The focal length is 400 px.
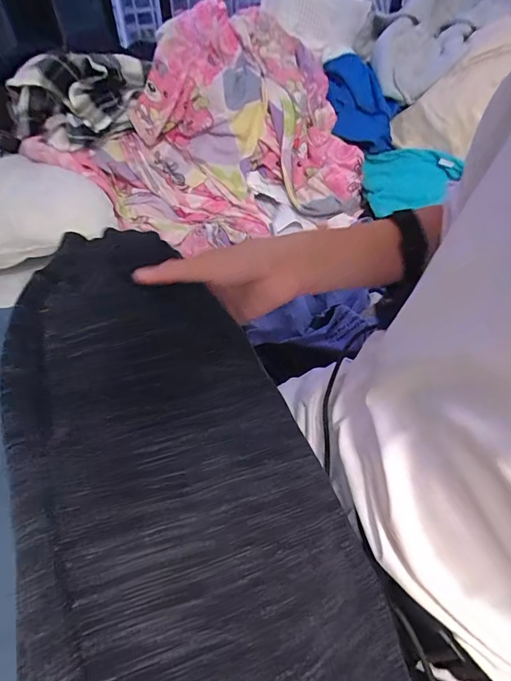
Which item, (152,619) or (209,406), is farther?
(209,406)

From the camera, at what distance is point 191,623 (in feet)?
0.74

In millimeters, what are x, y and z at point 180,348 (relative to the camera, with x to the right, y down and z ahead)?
(-58, 6, 310)

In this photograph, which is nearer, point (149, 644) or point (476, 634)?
point (149, 644)

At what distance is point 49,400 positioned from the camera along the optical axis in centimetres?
27.2

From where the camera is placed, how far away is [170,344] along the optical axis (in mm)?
309

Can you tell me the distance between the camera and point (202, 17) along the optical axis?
738 millimetres

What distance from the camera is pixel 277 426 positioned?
1.000 feet

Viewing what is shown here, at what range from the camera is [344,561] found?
0.28 metres

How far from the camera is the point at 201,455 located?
0.28 meters

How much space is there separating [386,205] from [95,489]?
639 millimetres

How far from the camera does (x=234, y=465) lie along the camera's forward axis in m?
0.28

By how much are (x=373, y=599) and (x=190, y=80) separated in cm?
80.3

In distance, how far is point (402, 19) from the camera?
31.67 inches

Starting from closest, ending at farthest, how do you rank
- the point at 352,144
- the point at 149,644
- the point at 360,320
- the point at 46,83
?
the point at 149,644 < the point at 360,320 < the point at 46,83 < the point at 352,144

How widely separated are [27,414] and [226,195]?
1.815 ft

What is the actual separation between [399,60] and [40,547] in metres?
0.92

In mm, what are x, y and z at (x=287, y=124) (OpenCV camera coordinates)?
(58, -382, 719)

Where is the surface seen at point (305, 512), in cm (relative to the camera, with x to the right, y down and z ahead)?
(3.5, 12.2, 28.2)

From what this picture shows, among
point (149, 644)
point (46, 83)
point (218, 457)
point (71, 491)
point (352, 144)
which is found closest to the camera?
point (149, 644)

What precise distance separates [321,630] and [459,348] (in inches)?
7.54

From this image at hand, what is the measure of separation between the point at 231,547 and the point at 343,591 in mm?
89

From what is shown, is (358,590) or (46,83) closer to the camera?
(358,590)
